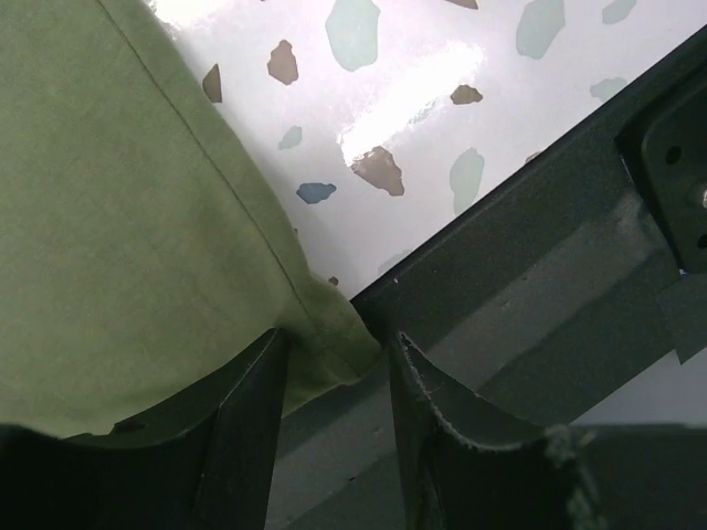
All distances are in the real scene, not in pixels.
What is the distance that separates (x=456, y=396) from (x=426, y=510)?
25 mm

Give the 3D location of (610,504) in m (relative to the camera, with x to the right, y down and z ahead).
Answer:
(0.018, 0.017, 0.030)

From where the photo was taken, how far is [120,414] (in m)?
0.146

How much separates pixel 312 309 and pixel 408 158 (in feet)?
0.191

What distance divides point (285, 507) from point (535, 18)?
7.89 inches

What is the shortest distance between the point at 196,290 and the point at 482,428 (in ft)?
0.328

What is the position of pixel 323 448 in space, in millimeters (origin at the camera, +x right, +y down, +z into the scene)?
(-15, 71, 170)

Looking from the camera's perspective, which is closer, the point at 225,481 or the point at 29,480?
the point at 29,480

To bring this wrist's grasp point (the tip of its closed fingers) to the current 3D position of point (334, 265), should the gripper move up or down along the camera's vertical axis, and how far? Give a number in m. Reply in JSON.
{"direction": "up", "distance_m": 0.025}

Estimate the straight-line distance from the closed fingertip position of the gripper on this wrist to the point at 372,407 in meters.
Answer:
0.038

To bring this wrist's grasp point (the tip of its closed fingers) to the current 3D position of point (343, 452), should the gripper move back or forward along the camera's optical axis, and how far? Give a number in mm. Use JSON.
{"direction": "forward", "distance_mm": 24}

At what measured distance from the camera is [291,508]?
17.8 cm

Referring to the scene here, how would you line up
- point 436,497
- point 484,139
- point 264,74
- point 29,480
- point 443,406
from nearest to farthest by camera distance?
point 29,480 → point 436,497 → point 443,406 → point 264,74 → point 484,139

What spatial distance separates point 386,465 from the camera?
0.587 ft

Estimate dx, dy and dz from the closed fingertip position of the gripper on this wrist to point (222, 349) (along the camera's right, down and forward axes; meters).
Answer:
(-0.038, 0.003, -0.004)

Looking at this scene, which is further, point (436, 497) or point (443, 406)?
point (443, 406)

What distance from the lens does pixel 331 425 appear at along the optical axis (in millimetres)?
167

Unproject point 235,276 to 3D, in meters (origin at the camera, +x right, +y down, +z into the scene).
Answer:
(-0.040, 0.003, 0.137)

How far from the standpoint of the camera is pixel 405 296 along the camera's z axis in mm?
155

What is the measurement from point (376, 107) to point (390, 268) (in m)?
0.054

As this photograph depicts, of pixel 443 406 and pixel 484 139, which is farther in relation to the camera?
pixel 484 139

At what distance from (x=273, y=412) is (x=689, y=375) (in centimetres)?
19.2

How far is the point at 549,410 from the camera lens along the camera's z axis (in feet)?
0.607

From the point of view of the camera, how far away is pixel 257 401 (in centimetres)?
9.9

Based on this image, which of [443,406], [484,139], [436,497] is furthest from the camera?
[484,139]

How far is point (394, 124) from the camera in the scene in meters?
0.134

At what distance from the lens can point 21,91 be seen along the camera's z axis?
111mm
